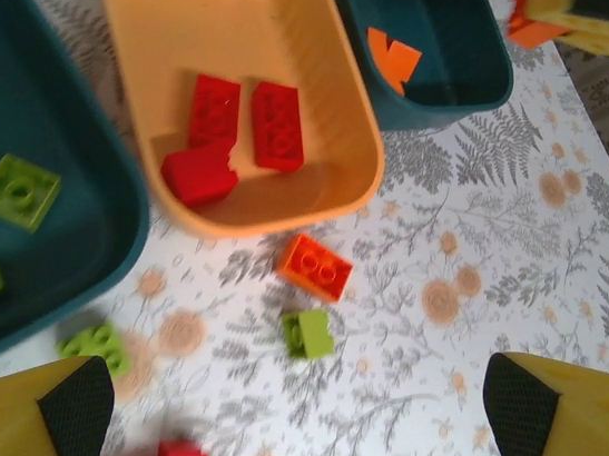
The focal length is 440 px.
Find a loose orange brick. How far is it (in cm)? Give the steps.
Location: (314, 266)
Edge pixels: (285, 250), (346, 287)
Size in pixels = √((346 - 285)² + (287 - 250)²) = 71 px
Physical size ≈ 5.2 cm
Distance = focal length × physical size / size in pixels = 440 × 5.2 / 71 = 32.2 cm
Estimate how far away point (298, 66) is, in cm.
36.1
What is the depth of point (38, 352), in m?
0.249
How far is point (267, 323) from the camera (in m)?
0.308
